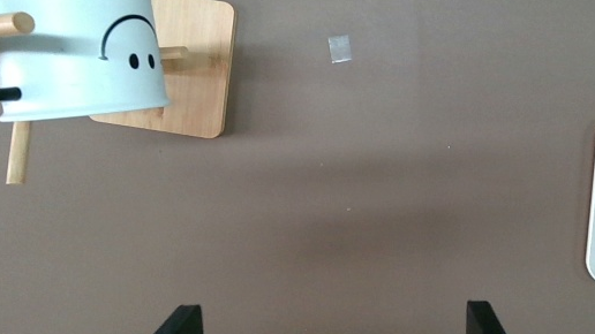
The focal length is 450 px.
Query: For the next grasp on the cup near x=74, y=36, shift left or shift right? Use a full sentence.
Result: The cup near x=74, y=36 is positioned to the gripper's left.
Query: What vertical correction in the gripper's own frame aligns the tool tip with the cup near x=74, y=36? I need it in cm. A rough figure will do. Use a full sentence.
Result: The up/down offset of the cup near x=74, y=36 from the tool axis, in the gripper's frame, is 11 cm up.
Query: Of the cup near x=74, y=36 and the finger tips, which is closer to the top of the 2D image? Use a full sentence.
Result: The cup near x=74, y=36 is nearer the top of the 2D image than the finger tips.
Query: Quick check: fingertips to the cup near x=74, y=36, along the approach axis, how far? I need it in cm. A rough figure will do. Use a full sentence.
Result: Measured along the approach axis, the fingertips are short of the cup near x=74, y=36 by 9 cm.
